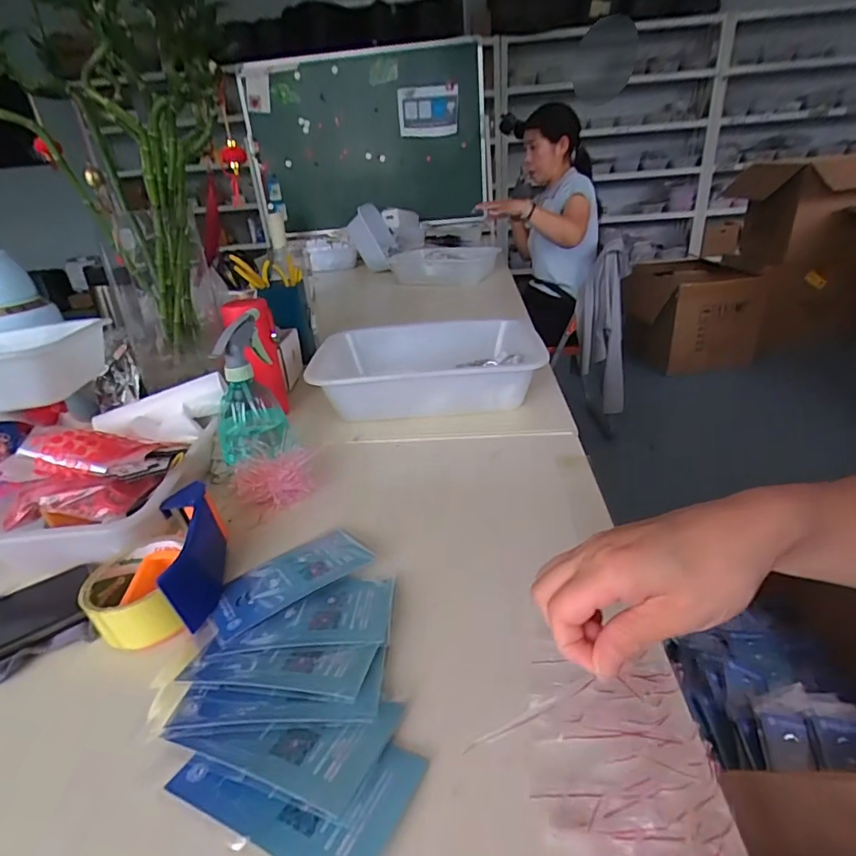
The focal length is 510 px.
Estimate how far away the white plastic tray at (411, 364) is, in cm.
77.3
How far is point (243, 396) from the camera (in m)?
0.555
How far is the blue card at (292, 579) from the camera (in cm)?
44.9
